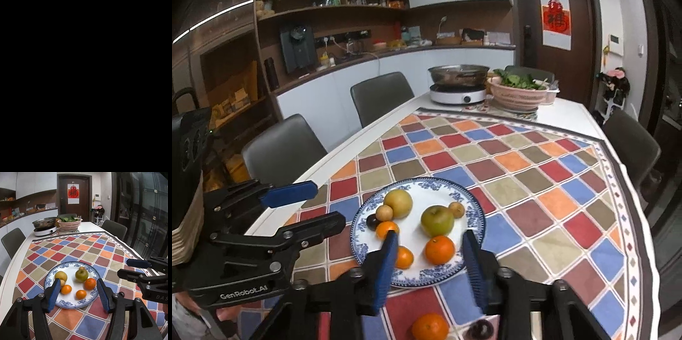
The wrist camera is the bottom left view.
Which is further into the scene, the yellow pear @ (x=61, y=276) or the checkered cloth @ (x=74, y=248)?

Between the yellow pear @ (x=61, y=276) and the checkered cloth @ (x=74, y=248), the object deeper in the scene is the checkered cloth.

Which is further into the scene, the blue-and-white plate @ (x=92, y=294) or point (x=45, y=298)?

Between the blue-and-white plate @ (x=92, y=294) and point (x=45, y=298), the object deeper in the scene is the blue-and-white plate @ (x=92, y=294).

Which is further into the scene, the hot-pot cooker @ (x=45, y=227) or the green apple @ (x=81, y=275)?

Between the hot-pot cooker @ (x=45, y=227) and the green apple @ (x=81, y=275), the object deeper in the scene is the hot-pot cooker.

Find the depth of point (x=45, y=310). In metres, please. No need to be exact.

Seen from the camera, point (x=45, y=310) lies at a depth of 0.06 metres.

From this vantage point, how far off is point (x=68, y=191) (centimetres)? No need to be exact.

The camera sees point (x=68, y=191) at a depth of 168 centimetres.

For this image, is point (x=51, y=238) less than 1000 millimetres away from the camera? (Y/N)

Y

